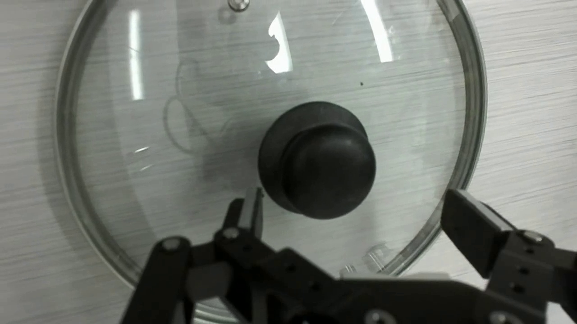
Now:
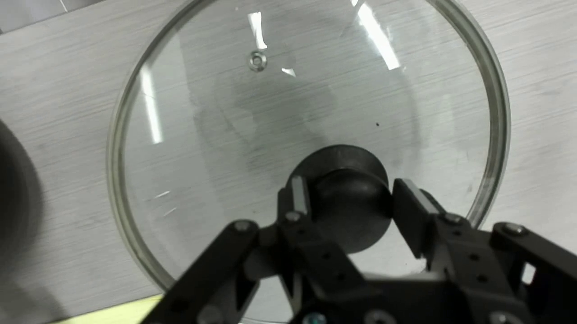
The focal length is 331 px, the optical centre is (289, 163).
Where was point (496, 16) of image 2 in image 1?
[542, 50]
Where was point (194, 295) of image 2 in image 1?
on the gripper
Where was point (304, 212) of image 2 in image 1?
on the gripper
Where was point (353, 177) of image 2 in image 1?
moved
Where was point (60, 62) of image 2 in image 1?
out of view
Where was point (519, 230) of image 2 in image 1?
on the gripper
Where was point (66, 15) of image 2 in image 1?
out of view
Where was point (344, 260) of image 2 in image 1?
on the gripper
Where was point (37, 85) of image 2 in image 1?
out of view
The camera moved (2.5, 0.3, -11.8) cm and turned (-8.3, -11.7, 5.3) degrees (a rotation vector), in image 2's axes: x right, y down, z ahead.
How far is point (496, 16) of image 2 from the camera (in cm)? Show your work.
In image 1: (542, 50)
Lens distortion: small
Without the rotation = (542, 50) rotated by (8.3, 11.7, -5.3) degrees = (681, -74)
Shift in x = 681 - 496 = 185 px
Pixels from centre = 681 - 289 = 392 px
Depth = (focal length * move right - pixels from centre * move ahead) / shift = (331 * 2.5 - 392 * (-11.8)) / 185 = (827.5 - (-4625.6)) / 185 = 5453.1 / 185 = 29.5 cm
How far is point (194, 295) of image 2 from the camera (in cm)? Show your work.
In image 1: it moves with the camera, so can't triangulate
Depth: about 8.7 cm
